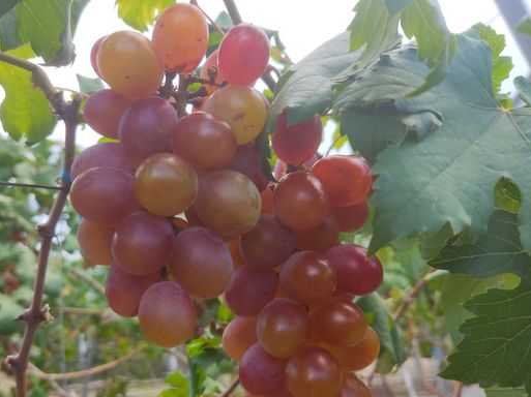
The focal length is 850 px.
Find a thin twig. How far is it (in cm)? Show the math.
Location: (85, 371)
Edge pixels: (32, 373), (142, 353)
Span in the image = sqrt((142 - 32)^2 + (373 - 353)^2) = 112 px
Real span ≈ 10.6 cm
Depth = focal length * real span / span in the image = 850 * 10.6 / 112 = 80.4 cm
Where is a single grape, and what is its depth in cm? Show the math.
Location: (201, 263)
Edge pixels: (185, 230), (217, 295)
Span in the image = sqrt((217 - 185)^2 + (295 - 230)^2) = 72 px
Real span ≈ 2.5 cm
Depth = focal length * real span / span in the image = 850 * 2.5 / 72 = 29.5 cm
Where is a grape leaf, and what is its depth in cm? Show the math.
Location: (313, 81)
Edge pixels: (268, 128), (349, 39)
Span in the image = sqrt((349 - 268)^2 + (128 - 39)^2) = 120 px
Real span ≈ 4.2 cm
Depth = focal length * real span / span in the image = 850 * 4.2 / 120 = 29.8 cm
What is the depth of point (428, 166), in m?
0.271
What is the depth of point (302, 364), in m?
0.305
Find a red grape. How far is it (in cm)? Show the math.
Location: (147, 127)
Edge pixels: (129, 156), (164, 99)
Span in the image = sqrt((164 - 129)^2 + (156 - 99)^2) = 67 px
Real span ≈ 2.3 cm
Depth = focal length * real span / span in the image = 850 * 2.3 / 67 = 29.2 cm
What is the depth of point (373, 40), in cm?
29.4
